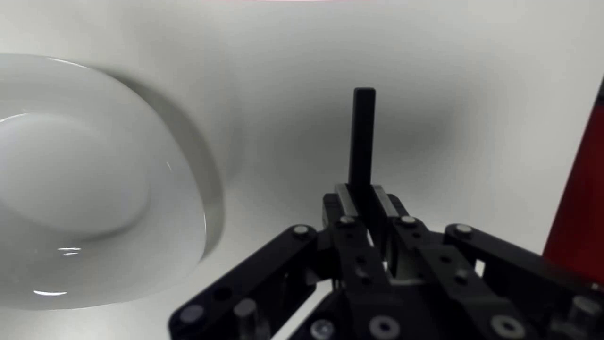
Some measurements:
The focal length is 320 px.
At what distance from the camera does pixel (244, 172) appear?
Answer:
0.280 meters
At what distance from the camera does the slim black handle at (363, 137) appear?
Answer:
0.157 meters
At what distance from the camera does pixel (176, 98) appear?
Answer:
0.240 meters
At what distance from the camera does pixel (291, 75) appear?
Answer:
0.243 meters
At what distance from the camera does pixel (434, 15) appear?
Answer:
0.235 meters
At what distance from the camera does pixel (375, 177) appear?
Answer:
0.302 meters
